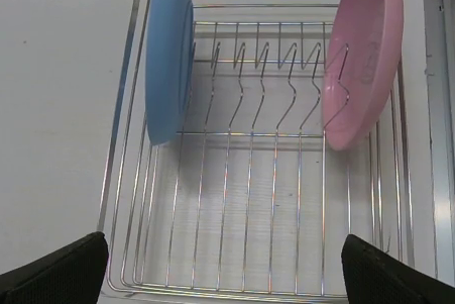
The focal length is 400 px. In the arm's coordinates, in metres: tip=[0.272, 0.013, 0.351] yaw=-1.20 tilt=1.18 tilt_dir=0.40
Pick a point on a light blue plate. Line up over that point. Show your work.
Light blue plate: at (168, 46)
Spot straight below the gripper: (259, 295)
Offset right in the picture ≈ -0.073 m
Offset up in the picture ≈ 0.207 m
Picture right, in the arm's axes = (cos(yaw), sin(yaw)) = (cos(-1.20), sin(-1.20)) = (0.362, -0.932)
Picture up, in the arm's axes = (-sin(yaw), cos(yaw)) = (0.932, 0.362)
Move = offset right × picture right + offset up × picture up = -0.073 × (0.362, -0.932) + 0.207 × (0.932, 0.362) = (0.166, 0.143) m
New position = tip + move = (0.272, 0.013) + (0.166, 0.143) = (0.438, 0.156) m
Length of the move = √(0.166² + 0.143²) = 0.219 m
Lined up before moving (within 0.02 m)? 0.219 ≥ 0.02, so no
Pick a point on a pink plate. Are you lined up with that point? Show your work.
Pink plate: at (364, 49)
Spot straight below the gripper: (259, 295)
Offset right in the picture ≈ 0.124 m
Offset up in the picture ≈ 0.260 m
Picture right, in the arm's axes = (cos(yaw), sin(yaw)) = (cos(-1.20), sin(-1.20)) = (0.362, -0.932)
Picture up, in the arm's axes = (-sin(yaw), cos(yaw)) = (0.932, 0.362)
Move = offset right × picture right + offset up × picture up = 0.124 × (0.362, -0.932) + 0.260 × (0.932, 0.362) = (0.287, -0.021) m
New position = tip + move = (0.272, 0.013) + (0.287, -0.021) = (0.559, -0.008) m
Length of the move = √(0.287² + (-0.021)²) = 0.288 m
Lined up (within 0.02 m)? 0.288 ≥ 0.02, so no
